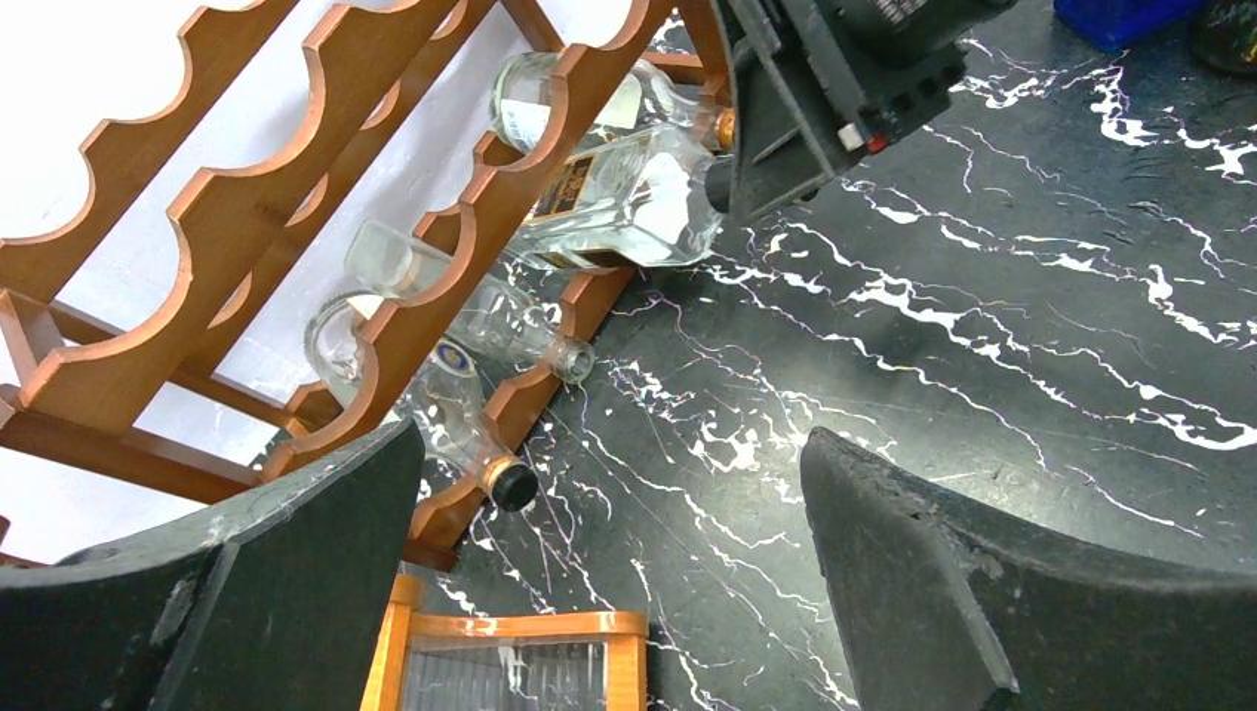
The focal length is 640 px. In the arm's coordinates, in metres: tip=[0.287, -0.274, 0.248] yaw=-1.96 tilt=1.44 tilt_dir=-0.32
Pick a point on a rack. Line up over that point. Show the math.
Rack: pixel (85, 388)
Going straight down, the gripper lands at: (812, 605)
Gap right in the picture: about -0.226 m
Gap up in the picture: about 0.059 m
Picture right, in the arm's axes = (cos(yaw), sin(yaw)) = (cos(-1.96), sin(-1.96)) = (-0.379, -0.925)
Picture up, in the arm's axes = (-sin(yaw), cos(yaw)) = (0.925, -0.379)
Move = gap right * picture right + gap up * picture up = -0.226 * (-0.379, -0.925) + 0.059 * (0.925, -0.379) = (0.140, 0.187) m
Target = tip + move = (0.287, -0.274) + (0.140, 0.187) = (0.427, -0.087) m
Distance to move = sqrt(0.140^2 + 0.187^2) = 0.234 m
Lined up to begin with (within 0.02 m)? 0.234 >= 0.02, so no
